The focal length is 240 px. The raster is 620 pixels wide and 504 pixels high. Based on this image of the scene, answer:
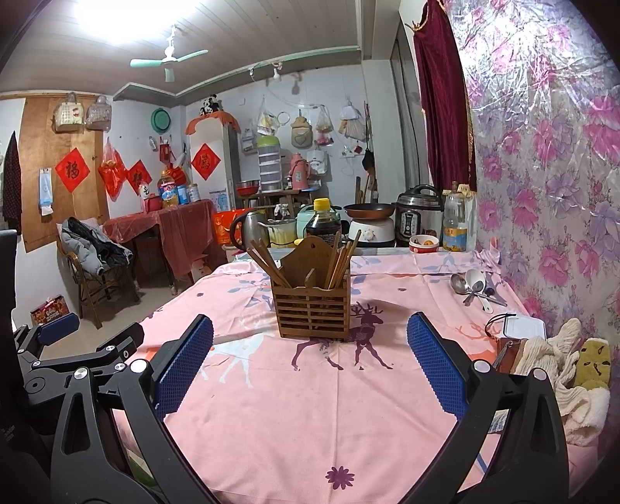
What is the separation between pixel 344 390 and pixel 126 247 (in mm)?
2321

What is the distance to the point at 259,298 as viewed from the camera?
2.123 feet

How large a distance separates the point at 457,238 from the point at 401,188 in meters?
1.673

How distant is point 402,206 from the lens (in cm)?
106.3

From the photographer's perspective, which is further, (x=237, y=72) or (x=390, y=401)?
(x=237, y=72)

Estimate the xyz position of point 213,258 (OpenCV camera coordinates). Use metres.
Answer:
(-1.032, 0.115, 2.400)

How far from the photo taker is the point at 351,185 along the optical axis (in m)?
2.610

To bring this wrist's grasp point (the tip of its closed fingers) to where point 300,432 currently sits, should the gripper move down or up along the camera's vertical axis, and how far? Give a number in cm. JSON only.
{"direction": "down", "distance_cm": 21.2}

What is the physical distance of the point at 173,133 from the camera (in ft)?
8.847

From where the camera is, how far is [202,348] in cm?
10.2

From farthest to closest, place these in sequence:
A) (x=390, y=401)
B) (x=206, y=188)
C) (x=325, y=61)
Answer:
(x=206, y=188) > (x=325, y=61) > (x=390, y=401)

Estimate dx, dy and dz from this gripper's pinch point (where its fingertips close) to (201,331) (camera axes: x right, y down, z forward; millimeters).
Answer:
(-54, 4, -26)

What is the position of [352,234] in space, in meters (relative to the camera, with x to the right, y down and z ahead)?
(0.199, -0.065, 1.130)

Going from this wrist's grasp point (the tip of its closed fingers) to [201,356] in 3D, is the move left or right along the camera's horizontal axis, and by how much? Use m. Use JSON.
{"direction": "left", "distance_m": 0.055}

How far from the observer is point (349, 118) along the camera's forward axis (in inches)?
92.54

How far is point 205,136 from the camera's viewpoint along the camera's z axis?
2401 mm

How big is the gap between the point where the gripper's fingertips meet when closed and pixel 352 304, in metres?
0.473

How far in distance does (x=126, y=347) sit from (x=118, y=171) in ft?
9.433

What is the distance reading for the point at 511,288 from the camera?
0.521 m

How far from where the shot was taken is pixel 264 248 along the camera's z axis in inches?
17.13

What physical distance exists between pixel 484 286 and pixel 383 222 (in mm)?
596

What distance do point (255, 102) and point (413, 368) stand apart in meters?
3.096

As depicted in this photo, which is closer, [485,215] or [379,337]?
[379,337]

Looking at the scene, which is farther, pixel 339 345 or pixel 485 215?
pixel 485 215

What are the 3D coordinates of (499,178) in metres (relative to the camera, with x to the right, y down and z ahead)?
(0.573, -0.209, 0.533)

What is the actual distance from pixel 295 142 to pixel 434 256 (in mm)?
2229

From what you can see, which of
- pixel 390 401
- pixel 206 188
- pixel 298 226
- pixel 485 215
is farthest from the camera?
pixel 206 188
